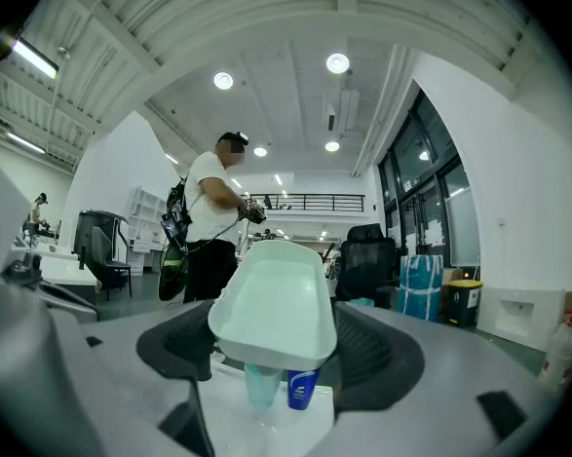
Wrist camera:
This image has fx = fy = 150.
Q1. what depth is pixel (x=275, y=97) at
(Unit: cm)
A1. Looks like 355 cm.

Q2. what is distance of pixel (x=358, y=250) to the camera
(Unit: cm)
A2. That's 127 cm.

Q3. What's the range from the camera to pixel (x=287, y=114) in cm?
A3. The depth is 410 cm.

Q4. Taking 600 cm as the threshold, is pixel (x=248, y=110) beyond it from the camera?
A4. No

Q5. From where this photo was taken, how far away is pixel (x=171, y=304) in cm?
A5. It's roughly 144 cm from the lens.

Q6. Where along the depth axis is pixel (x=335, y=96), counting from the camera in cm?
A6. Roughly 310 cm from the viewpoint.

